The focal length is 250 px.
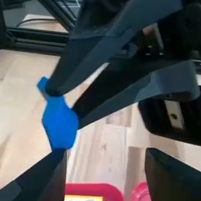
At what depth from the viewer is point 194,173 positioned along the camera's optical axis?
80 millimetres

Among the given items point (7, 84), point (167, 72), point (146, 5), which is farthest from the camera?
point (7, 84)

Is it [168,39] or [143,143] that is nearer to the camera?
[168,39]

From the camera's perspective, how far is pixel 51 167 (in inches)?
3.20

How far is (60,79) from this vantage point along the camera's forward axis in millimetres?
114

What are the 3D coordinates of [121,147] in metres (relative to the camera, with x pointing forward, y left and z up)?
(0.394, -0.032, -0.075)

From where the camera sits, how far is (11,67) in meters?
0.527

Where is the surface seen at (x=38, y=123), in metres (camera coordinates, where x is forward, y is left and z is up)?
(0.418, 0.105, -0.040)

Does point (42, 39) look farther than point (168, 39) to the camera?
Yes

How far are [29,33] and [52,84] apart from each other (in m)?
0.525

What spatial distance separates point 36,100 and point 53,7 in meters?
0.191

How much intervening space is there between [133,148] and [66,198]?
5.61 inches

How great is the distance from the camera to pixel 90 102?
0.134 metres

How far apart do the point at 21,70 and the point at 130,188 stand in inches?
13.00

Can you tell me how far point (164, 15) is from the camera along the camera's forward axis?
0.130m

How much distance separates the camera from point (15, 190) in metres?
0.064

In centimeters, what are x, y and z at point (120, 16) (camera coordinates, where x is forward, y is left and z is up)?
(12.1, -0.9, 3.9)

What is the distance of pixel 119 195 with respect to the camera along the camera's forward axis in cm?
30.0

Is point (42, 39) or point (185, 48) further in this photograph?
point (42, 39)

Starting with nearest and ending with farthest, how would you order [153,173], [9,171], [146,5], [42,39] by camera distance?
1. [153,173]
2. [146,5]
3. [9,171]
4. [42,39]

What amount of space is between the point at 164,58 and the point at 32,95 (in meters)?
0.352

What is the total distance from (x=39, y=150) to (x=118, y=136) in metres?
0.129

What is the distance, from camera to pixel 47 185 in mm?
70
